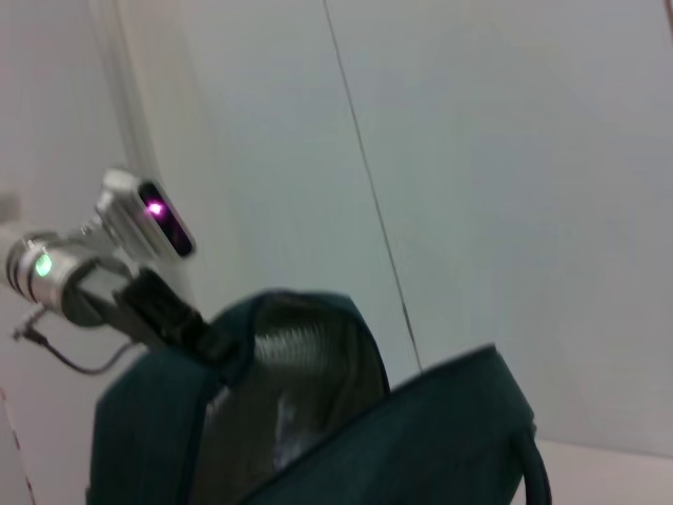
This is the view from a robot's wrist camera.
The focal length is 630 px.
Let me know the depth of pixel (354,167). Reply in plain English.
The camera is separated from pixel (354,167) by 780 millimetres.
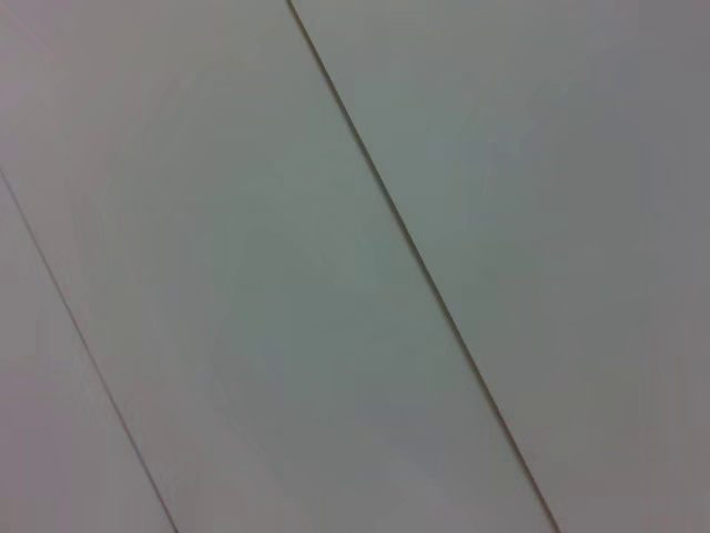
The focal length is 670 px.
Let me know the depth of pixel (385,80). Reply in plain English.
The camera is separated from pixel (385,80) by 416 millimetres.
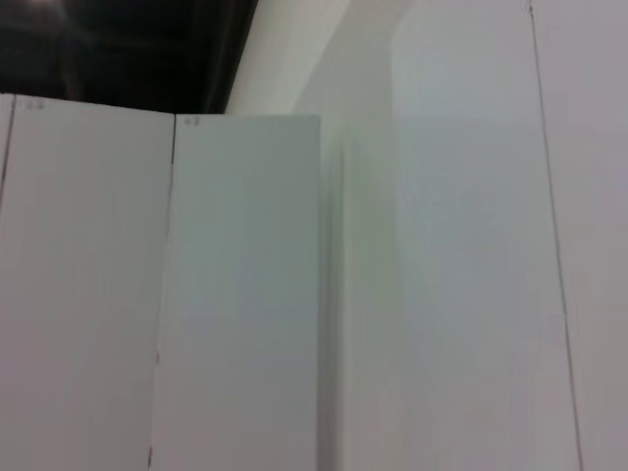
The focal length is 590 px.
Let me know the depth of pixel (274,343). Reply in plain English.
The camera is separated from pixel (274,343) by 1305 millimetres.
